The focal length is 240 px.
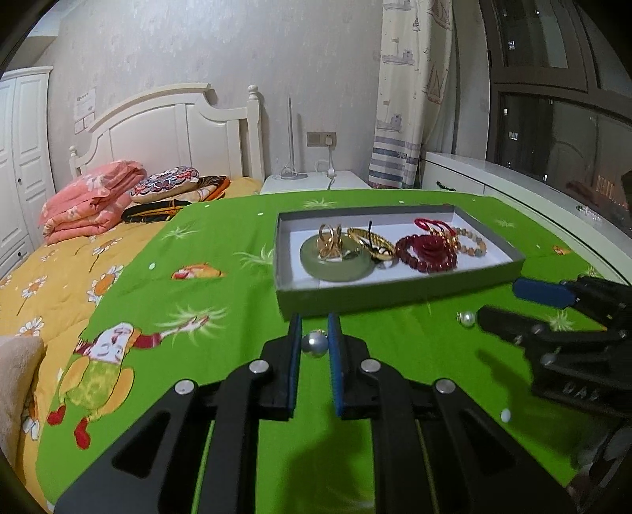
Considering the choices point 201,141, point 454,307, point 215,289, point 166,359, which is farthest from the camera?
point 201,141

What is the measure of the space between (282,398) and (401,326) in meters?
0.155

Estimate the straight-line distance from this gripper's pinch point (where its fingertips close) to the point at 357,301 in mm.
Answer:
78

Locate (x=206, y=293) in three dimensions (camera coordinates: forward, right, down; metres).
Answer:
(0.234, -0.112, 0.035)

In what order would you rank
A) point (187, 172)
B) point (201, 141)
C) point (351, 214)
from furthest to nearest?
point (201, 141) > point (187, 172) > point (351, 214)

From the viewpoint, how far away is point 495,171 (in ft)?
2.058

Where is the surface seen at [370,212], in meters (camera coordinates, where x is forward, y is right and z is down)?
(0.344, 0.080, -0.068)

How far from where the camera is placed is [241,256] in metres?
0.293

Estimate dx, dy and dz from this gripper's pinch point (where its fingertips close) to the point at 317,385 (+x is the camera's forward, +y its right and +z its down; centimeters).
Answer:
(2.0, 0.2, 5.1)

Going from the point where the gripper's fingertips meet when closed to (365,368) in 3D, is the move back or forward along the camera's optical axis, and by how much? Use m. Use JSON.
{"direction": "back", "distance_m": 0.057}

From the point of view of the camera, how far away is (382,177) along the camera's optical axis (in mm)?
1126

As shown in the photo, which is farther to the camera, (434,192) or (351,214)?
(434,192)

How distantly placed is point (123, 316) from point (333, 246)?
0.250 meters

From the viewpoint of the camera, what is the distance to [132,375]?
0.467 feet

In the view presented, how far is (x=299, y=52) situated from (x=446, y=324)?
59.50 inches

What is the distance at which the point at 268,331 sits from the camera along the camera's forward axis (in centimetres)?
19.3

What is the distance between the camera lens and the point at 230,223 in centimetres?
38.6

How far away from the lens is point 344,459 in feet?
0.346

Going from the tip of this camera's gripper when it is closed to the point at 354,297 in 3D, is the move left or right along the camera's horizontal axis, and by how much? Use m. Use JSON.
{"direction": "right", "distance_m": 0.032}

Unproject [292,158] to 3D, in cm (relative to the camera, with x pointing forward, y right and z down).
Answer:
(132.6, -13.5, -58.9)

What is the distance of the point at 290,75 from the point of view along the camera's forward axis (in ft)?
3.592

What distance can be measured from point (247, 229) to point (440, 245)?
0.271m

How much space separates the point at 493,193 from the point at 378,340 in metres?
0.645

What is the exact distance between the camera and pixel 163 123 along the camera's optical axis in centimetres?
109.3

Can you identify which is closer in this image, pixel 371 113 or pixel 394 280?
pixel 394 280

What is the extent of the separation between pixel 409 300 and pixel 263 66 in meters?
1.464

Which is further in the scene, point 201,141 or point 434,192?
point 201,141
